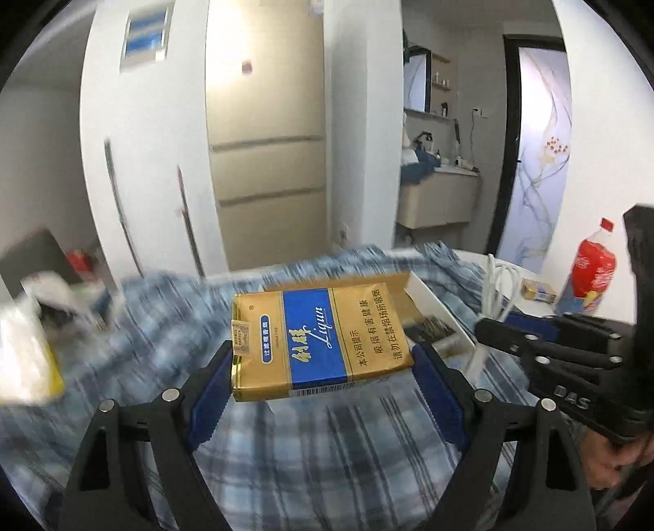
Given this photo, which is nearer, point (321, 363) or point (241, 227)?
point (321, 363)

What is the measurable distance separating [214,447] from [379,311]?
0.210 metres

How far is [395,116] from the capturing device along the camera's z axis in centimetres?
113.9

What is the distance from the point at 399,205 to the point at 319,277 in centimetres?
128.4

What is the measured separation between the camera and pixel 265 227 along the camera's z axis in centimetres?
112.6

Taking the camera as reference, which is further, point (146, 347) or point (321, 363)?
point (146, 347)

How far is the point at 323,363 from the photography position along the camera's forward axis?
0.351ft

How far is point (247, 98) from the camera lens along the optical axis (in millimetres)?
800

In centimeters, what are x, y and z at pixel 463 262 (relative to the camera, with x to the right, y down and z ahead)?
(26.1, -2.5, 43.1)

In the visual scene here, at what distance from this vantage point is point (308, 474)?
16.9 centimetres

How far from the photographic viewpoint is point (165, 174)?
1196 mm

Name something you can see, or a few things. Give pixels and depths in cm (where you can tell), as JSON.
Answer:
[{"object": "gold-and-blue cigarette pack", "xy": [323, 339], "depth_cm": 11.5}, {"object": "red-labelled plastic bottle", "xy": [595, 266]}]

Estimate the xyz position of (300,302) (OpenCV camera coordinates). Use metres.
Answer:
(-0.014, 0.014, 0.128)

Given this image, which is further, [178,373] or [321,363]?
[178,373]

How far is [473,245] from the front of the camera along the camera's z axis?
198.7cm

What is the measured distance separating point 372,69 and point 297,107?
1.644 ft

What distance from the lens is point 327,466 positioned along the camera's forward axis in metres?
0.177

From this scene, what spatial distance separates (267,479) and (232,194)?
1051 mm
